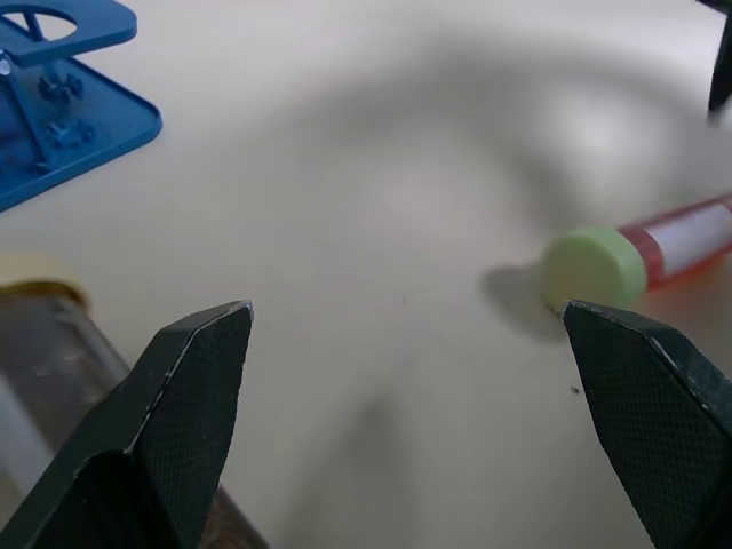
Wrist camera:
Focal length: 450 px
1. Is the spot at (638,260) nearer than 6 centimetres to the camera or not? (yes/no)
No
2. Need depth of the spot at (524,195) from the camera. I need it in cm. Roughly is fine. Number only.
20
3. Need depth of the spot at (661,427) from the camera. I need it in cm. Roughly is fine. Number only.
7
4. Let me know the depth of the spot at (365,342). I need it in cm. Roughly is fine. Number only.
14
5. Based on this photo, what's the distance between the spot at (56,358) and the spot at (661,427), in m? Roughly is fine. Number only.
0.11
